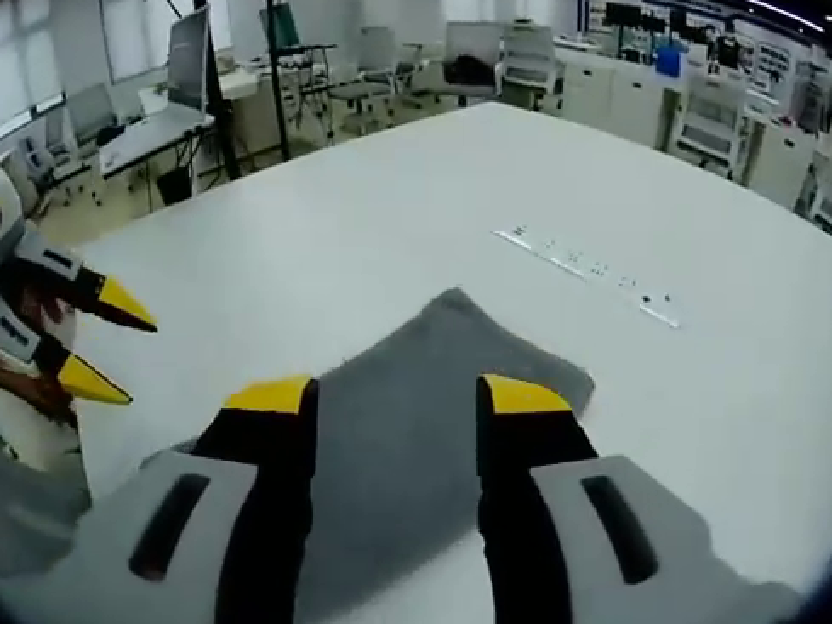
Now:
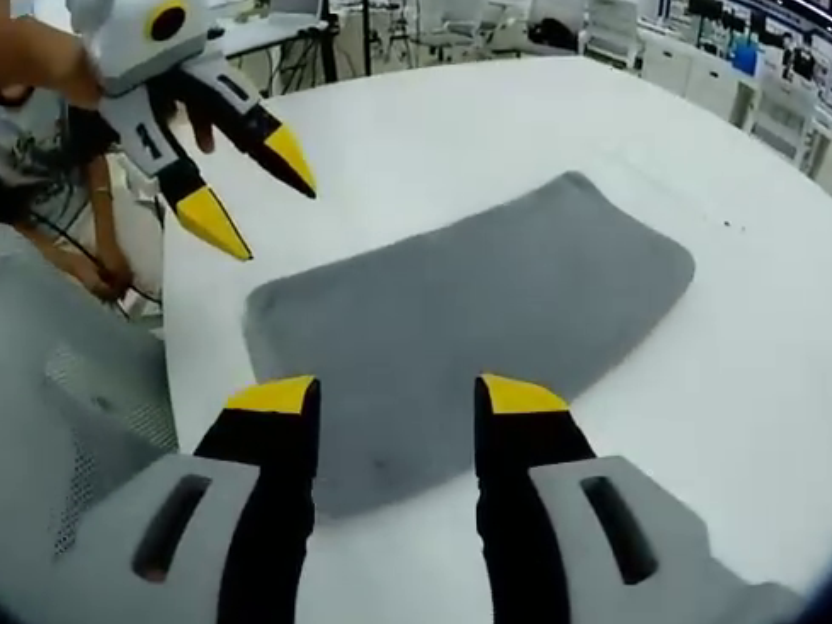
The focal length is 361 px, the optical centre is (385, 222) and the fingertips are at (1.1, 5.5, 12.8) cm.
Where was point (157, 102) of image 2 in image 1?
[6, 293]
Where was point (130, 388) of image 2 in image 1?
[64, 524]
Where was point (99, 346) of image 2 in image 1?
[35, 501]
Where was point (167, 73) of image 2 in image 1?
[5, 264]
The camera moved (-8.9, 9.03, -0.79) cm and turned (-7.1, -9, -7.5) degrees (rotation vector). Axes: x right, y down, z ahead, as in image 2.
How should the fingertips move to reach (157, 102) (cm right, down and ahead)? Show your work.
Same point in image 1: (6, 293)
Lens distortion: too large to triangulate
Depth ≈ 19.3 cm
Right of the camera ≈ -15.0 cm
Down from the camera ≈ -7.9 cm
From the fingertips = (right, down, depth) - fingertips = (-15.0, -7.9, 19.3) - (1.1, 5.5, 12.8) = (-16.1, -13.4, 6.5) cm
Between the fingers? no
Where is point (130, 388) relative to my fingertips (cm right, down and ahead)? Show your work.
Same point in image 1: (64, 524)
Lens distortion: too large to triangulate
Depth ≈ 18.2 cm
Right of the camera ≈ -17.7 cm
Down from the camera ≈ 11.6 cm
From the fingertips = (right, down, depth) - fingertips = (-17.7, 11.6, 18.2) - (1.1, 5.5, 12.8) = (-18.8, 6.1, 5.4) cm
Between the fingers? no
